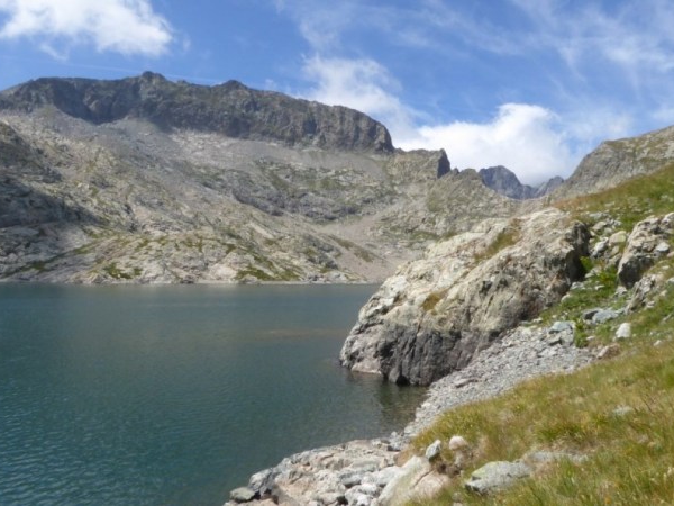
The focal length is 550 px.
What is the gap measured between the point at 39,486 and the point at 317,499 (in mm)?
19953

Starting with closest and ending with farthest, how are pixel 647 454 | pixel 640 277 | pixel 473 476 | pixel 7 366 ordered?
pixel 647 454
pixel 473 476
pixel 640 277
pixel 7 366

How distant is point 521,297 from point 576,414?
131 ft

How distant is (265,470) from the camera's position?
32.7 m

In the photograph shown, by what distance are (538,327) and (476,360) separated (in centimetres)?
693

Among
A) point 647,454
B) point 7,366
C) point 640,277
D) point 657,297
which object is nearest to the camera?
point 647,454

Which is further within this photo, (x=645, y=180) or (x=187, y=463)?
(x=645, y=180)

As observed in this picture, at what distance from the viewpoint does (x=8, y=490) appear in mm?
33726

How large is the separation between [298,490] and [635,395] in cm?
2012

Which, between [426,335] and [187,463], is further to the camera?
[426,335]

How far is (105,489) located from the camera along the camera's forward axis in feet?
112

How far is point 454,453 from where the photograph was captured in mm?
14768

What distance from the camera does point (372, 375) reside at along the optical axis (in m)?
63.2

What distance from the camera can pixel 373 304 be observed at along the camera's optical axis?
67691 millimetres

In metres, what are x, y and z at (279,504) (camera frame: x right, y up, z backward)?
(-2.89, -12.58, -27.68)

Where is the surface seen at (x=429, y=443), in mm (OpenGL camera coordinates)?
(2900, -5956, -17209)

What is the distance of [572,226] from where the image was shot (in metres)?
49.8

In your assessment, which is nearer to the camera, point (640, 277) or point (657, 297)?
point (657, 297)

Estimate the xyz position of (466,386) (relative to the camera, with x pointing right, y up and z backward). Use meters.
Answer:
(10.60, -10.87, -44.88)

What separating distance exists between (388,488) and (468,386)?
1104 inches

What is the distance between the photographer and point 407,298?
64200mm

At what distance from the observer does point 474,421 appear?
637 inches

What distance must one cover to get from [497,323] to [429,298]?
10193mm
